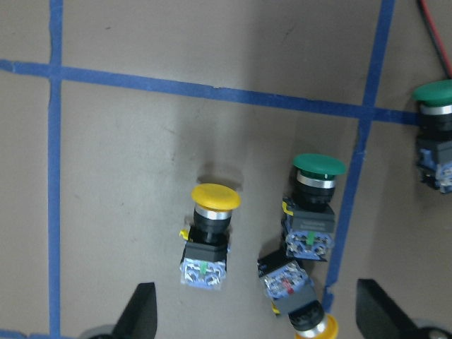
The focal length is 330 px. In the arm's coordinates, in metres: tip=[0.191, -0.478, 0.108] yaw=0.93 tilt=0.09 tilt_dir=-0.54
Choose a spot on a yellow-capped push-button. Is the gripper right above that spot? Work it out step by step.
Yellow-capped push-button: pixel (214, 197)
Going straight down, the gripper lands at: (242, 210)
Error right in the image: about -0.022 m
Error up in the image: about 0.021 m
Image right, in the arm's axes = (cos(yaw), sin(yaw)) = (cos(0.93), sin(0.93)) = (0.598, 0.802)
Image up, in the arm's axes = (-sin(yaw), cos(yaw)) = (-0.802, 0.598)
Move = error right * image right + error up * image up = -0.022 * (0.598, 0.802) + 0.021 * (-0.802, 0.598) = (-0.030, -0.005) m
Target = tip + move = (0.191, -0.478) + (-0.030, -0.005) = (0.161, -0.483) m
Distance to move = sqrt((-0.030)^2 + (-0.005)^2) = 0.030 m
Lined up (within 0.02 m)? 0.030 >= 0.02, so no
